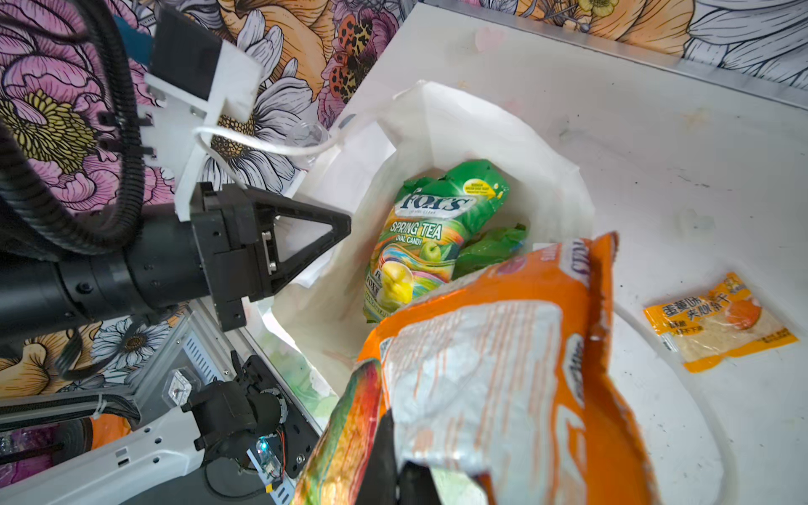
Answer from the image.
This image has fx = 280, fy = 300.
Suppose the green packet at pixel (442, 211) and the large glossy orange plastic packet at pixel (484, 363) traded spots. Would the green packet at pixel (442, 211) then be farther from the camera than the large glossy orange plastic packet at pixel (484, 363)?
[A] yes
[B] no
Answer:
[B] no
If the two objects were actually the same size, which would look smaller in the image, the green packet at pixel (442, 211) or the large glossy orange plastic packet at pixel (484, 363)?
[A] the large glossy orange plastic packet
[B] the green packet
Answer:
[B] the green packet
